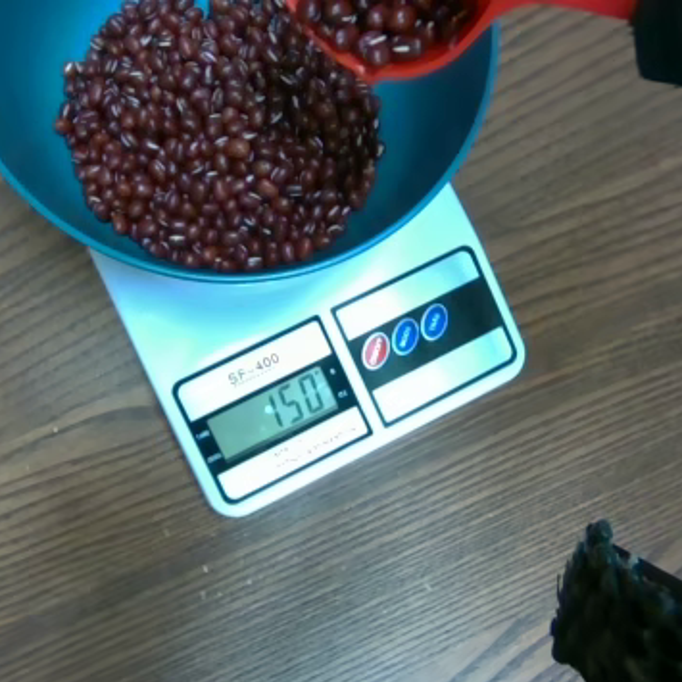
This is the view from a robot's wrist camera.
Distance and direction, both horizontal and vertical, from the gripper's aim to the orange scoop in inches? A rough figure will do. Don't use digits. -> Right: one inch, up: three inches
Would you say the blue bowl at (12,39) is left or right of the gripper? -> Left
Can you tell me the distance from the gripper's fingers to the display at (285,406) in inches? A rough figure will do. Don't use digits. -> Seven inches
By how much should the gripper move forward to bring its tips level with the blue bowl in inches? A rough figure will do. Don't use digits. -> Six inches
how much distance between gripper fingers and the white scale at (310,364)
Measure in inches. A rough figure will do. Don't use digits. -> Seven inches
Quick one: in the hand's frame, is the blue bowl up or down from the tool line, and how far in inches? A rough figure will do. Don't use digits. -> Up: three inches
